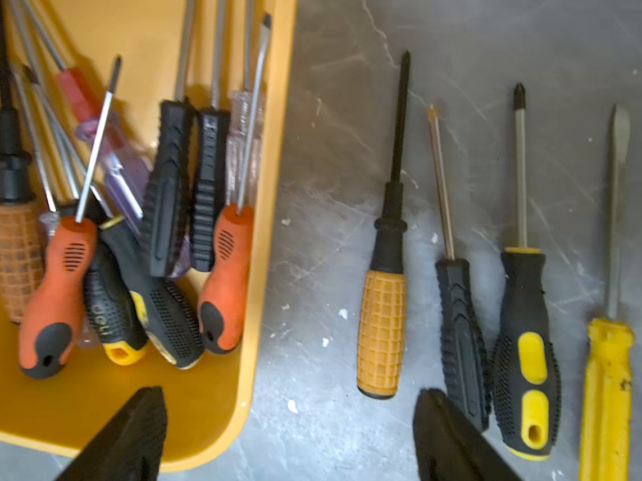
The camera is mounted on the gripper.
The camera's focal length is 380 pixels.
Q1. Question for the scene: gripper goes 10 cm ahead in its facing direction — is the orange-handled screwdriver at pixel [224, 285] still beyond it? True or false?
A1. false

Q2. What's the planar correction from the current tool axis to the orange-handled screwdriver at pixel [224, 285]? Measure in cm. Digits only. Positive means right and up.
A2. [-2.4, -2.2]

